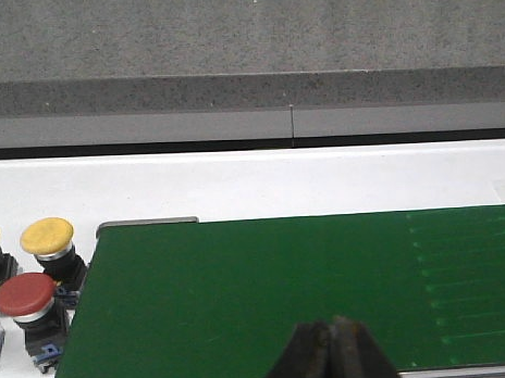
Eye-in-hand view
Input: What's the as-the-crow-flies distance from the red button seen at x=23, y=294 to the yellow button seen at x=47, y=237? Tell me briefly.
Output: Estimated: 5.7cm.
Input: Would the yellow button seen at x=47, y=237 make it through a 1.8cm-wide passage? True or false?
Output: False
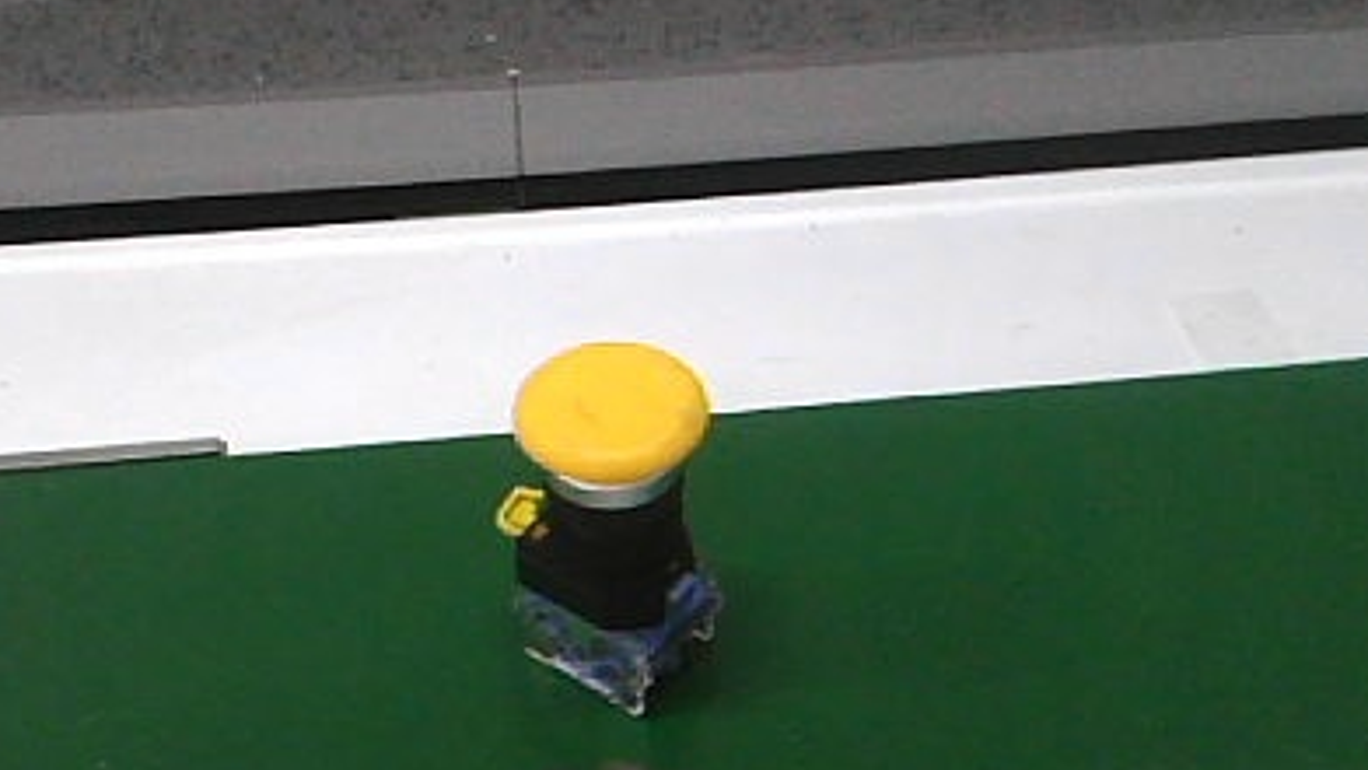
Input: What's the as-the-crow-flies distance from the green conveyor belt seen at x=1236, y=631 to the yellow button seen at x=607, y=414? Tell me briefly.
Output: Estimated: 15.4cm.
